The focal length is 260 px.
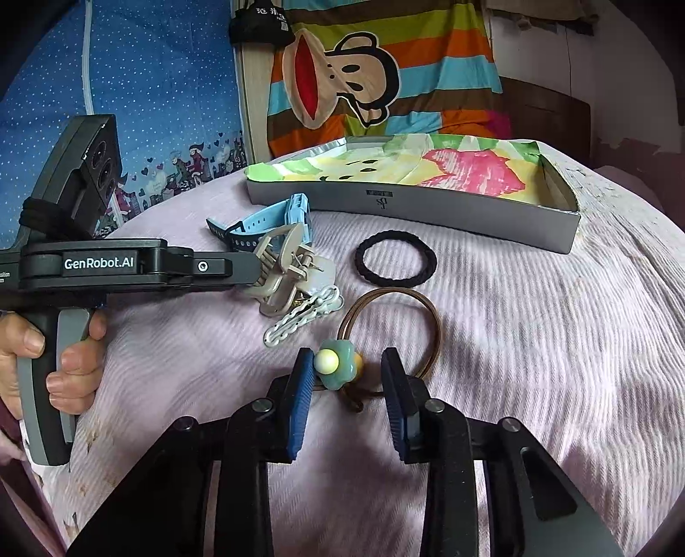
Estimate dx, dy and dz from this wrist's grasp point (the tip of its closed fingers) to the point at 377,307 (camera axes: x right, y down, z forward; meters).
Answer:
(0.017, -0.026, 0.016)

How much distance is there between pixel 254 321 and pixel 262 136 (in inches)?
56.72

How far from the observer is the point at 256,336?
160 millimetres

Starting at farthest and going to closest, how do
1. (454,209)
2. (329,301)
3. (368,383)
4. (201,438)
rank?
(454,209) → (329,301) → (368,383) → (201,438)

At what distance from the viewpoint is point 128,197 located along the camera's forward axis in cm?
62.2

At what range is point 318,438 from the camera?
0.100 meters

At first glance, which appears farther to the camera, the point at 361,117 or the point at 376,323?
the point at 361,117

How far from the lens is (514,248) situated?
0.161 meters

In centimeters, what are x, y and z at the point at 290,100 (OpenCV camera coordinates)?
(-29.6, -103.8, 115.9)

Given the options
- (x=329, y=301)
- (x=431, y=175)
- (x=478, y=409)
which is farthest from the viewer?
(x=431, y=175)

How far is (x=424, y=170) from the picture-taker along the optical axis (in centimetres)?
31.7

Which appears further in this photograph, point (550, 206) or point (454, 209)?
point (550, 206)

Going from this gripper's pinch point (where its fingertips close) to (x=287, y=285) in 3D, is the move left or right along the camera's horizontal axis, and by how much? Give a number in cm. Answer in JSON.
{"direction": "left", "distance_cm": 3.6}

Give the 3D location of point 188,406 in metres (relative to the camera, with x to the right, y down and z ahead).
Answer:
(-0.081, 0.061, 0.110)

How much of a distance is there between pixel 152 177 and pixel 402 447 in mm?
1035

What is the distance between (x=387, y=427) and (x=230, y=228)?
0.188 m

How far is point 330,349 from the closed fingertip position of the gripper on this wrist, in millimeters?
17

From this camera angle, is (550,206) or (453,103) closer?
(550,206)

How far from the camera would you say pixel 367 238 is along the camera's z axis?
191 millimetres

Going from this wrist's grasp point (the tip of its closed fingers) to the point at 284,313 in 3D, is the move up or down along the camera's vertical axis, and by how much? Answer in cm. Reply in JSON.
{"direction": "up", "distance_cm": 2.1}

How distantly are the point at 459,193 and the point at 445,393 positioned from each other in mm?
137

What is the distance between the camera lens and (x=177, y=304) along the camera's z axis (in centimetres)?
16.3

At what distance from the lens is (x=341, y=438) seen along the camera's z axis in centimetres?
10.0

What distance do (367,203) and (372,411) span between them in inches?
6.63

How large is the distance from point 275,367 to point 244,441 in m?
0.076

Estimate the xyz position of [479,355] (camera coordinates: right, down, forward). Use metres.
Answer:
(0.064, 0.031, 0.110)

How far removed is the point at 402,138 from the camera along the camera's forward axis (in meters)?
0.382
